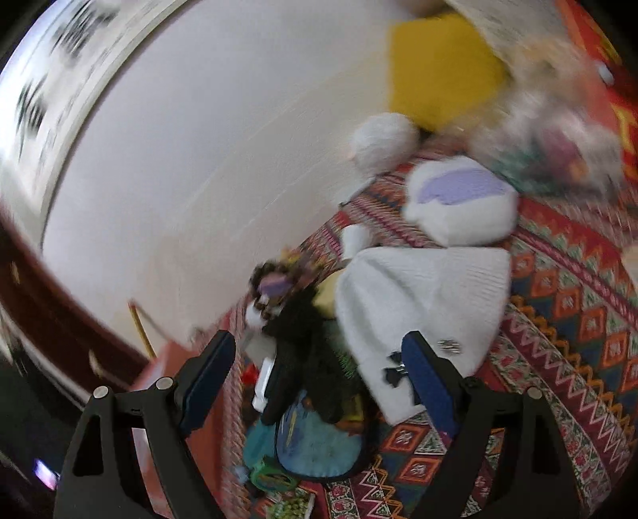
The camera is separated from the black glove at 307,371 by 0.26m.
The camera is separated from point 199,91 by 0.44m.
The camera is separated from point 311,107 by 0.52m.
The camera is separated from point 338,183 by 0.61m.
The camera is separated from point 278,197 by 0.60m.
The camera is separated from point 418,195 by 0.28m.
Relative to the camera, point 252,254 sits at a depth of 0.65m.
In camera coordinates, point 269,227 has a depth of 0.63m.
